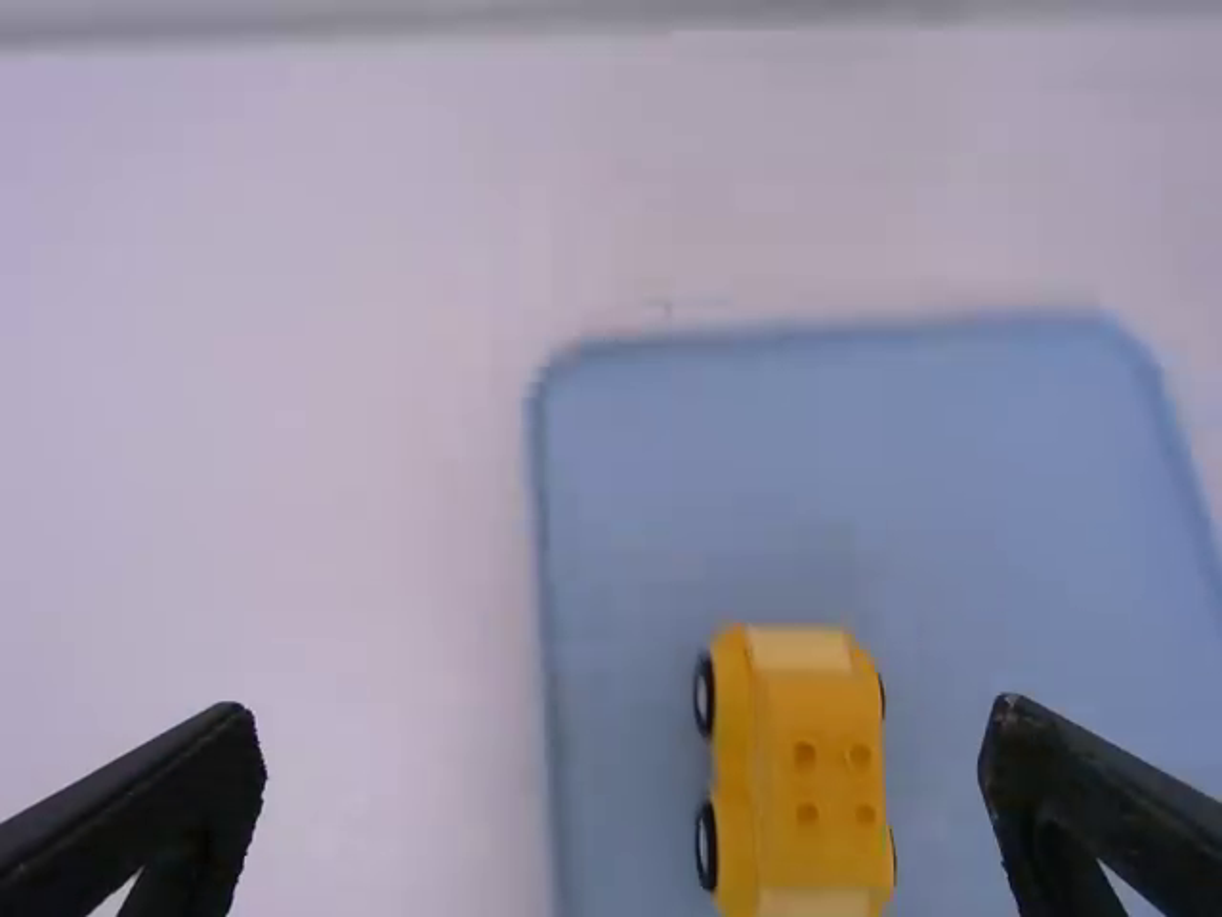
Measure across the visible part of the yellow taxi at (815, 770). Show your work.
True size ~ 4.7 cm
Edges: (713, 770), (883, 770)
Apparent size = 883 - 713 = 170 px
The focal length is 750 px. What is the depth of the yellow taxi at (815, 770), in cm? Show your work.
Depth = focal length * true size / apparent size = 750 * 4.7 / 170 = 20.7 cm
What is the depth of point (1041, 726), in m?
0.082
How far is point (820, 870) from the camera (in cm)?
18.8
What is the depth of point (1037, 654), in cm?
27.0
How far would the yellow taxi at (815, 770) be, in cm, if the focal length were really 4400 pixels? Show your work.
Depth = focal length * true size / apparent size = 4400 * 4.7 / 170 = 121.6 cm
